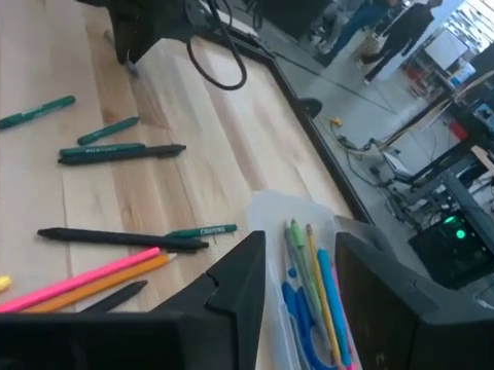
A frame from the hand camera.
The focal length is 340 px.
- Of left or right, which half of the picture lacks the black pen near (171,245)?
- Right
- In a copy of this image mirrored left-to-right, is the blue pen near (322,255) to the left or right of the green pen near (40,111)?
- Left
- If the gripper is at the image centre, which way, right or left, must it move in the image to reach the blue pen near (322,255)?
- Right
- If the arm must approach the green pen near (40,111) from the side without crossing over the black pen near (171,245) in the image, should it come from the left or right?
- Left
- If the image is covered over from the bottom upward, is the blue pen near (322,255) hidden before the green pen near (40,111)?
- Yes
